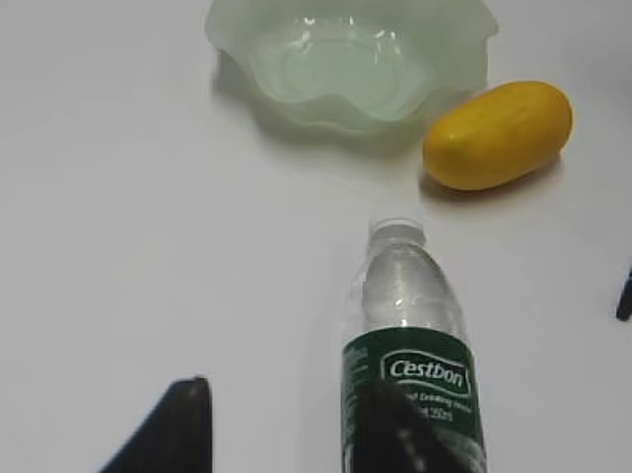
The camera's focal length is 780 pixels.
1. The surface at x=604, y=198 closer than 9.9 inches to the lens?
nope
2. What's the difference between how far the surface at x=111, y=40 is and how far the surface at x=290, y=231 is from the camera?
4.5 inches
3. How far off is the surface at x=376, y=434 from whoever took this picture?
3.9 inches
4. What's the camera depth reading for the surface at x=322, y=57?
23.8 inches
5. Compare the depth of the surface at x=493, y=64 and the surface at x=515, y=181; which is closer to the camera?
the surface at x=515, y=181
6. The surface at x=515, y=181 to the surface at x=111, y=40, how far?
12.5 inches
